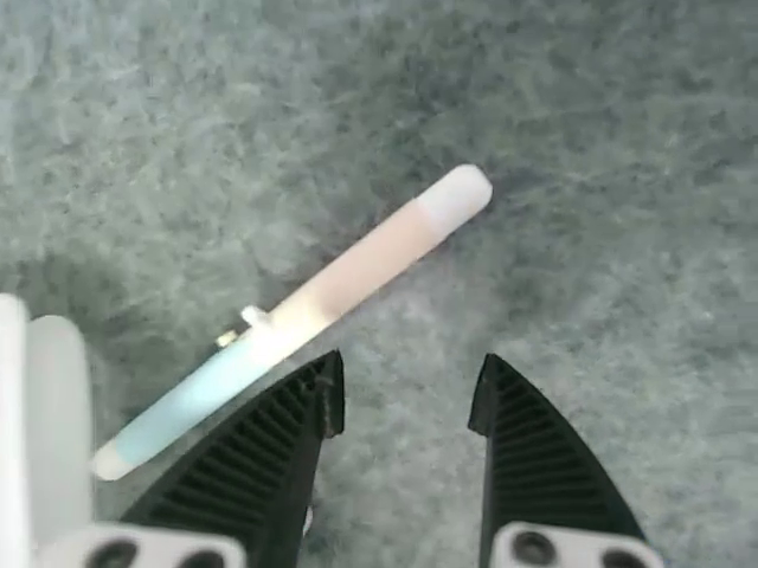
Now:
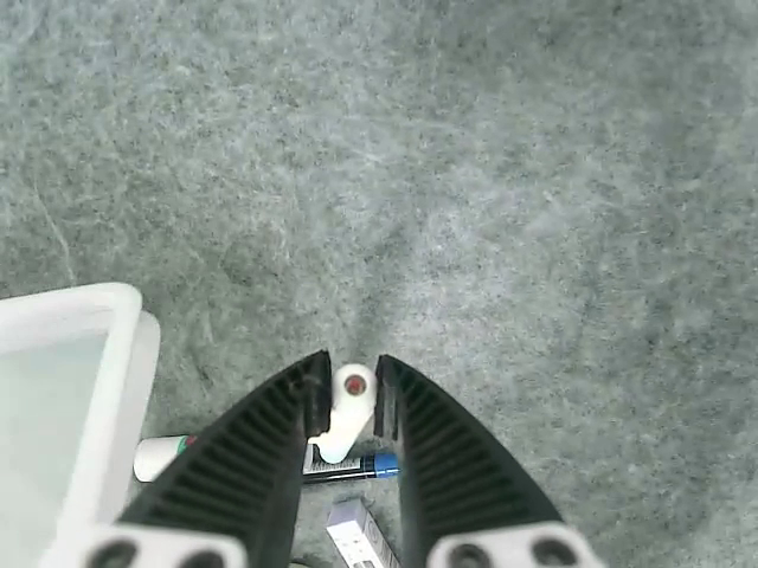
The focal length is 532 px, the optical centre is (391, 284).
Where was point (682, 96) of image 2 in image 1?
out of view
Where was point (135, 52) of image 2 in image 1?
[174, 75]
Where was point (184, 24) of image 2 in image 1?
[240, 15]
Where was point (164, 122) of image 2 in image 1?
[227, 174]
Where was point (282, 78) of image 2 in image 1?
[404, 71]
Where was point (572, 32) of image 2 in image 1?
out of view
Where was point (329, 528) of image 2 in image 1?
out of view
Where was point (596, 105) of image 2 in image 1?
out of view
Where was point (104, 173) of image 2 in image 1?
[152, 263]
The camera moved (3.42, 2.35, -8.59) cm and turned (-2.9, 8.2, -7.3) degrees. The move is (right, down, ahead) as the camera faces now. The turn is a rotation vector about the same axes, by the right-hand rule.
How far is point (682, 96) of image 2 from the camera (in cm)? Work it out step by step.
Match in image 1: out of view, so can't triangulate
Depth ≈ 19.3 cm
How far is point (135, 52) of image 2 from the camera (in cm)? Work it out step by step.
Match in image 1: (174, 75)
Lens distortion: small
Without the rotation = (174, 75) rotated by (2.9, -8.2, 7.3) degrees = (107, -7)
Parallax in y = -7 − 52 = -59 px
Pixels from centre = -7 − 284 = -291 px
Depth = (focal length × move down − pixels from centre × move ahead) / parallax = (532 × 2.35 − (-291) × (-8.59)) / (-59) = (1250.2 − 2499.69) / (-59) = -1249.49 / (-59) = 21.2 cm
